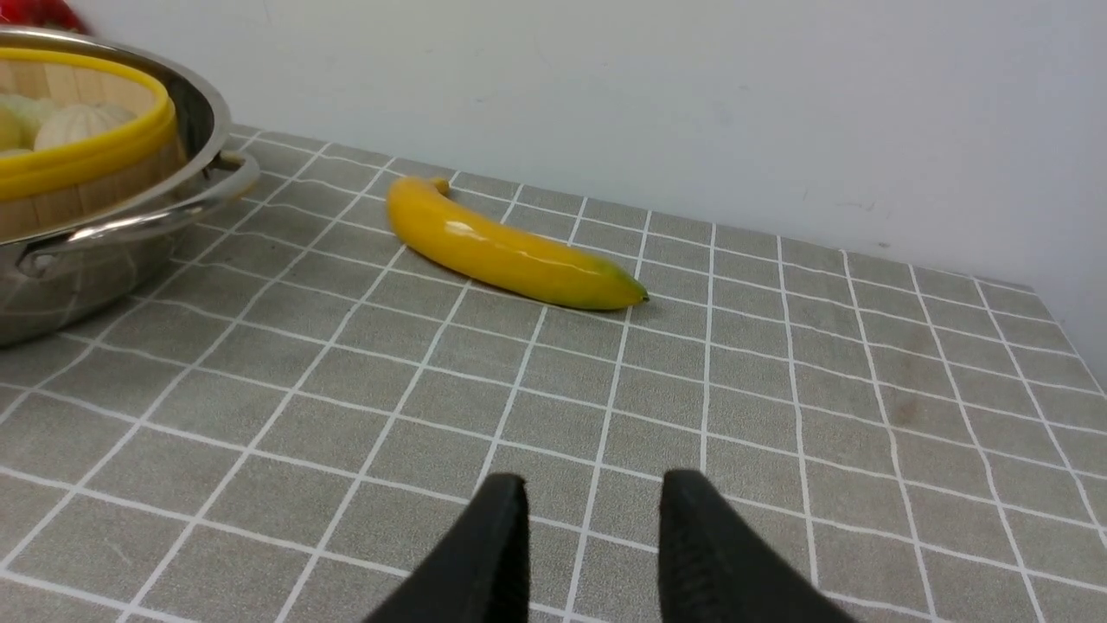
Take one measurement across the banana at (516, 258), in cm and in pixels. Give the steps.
Physical size ≈ 16.7 cm
Opposite edges: (388, 195), (618, 308)
Size in the image = sqrt((618 - 388)^2 + (308 - 195)^2) = 256 px
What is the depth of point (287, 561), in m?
0.30
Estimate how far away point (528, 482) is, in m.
0.35
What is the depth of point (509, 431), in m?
0.38
